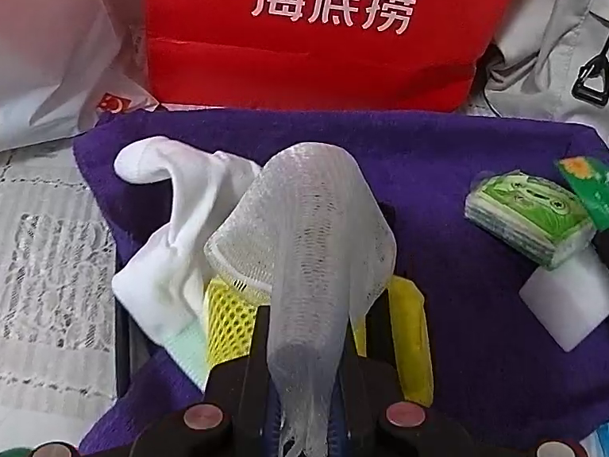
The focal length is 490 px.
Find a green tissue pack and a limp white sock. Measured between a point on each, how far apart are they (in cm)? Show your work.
Green tissue pack: at (526, 203), depth ~ 26.8 cm
Limp white sock: at (173, 233), depth ~ 19.7 cm
Offset in the image plane ~ 18.7 cm
Depth offset = 26.8 - 19.7 = 7.1 cm
Total distance = sqrt(offset in the image plane**2 + depth offset**2) = sqrt(18.7**2 + 7.1**2) = 20.0 cm
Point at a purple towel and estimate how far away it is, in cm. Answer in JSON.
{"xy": [467, 361], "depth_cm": 24.1}
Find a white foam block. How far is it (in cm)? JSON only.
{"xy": [569, 300], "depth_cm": 24.1}
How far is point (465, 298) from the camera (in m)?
0.266
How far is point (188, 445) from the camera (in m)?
0.067
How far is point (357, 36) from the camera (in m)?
0.289
